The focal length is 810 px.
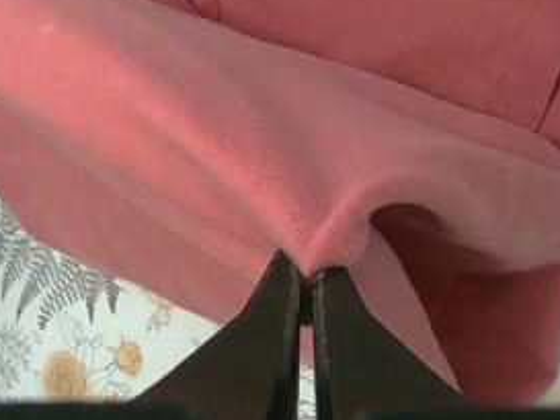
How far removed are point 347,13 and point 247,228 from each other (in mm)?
205

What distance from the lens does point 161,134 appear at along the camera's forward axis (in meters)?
0.15

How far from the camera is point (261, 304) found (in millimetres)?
113

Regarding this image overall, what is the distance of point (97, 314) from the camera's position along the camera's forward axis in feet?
1.47

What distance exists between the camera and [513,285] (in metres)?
0.28

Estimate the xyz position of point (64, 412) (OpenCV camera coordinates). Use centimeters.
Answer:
(-0.9, 0.9, 3.5)

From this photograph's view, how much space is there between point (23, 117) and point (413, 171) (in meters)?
0.09

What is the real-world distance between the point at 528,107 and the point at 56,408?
0.27 metres

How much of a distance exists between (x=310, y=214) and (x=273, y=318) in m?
0.03

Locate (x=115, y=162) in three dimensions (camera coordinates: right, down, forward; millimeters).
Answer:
(-34, -10, 169)

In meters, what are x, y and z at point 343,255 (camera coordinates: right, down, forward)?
(0.010, 0.007, 0.132)

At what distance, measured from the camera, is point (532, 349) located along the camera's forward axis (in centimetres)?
28.7

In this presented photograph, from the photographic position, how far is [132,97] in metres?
0.16

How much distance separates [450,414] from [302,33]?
0.32m

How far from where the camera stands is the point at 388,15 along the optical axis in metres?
0.32

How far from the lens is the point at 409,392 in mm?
83

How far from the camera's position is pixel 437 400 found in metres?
0.08

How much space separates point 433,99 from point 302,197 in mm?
176
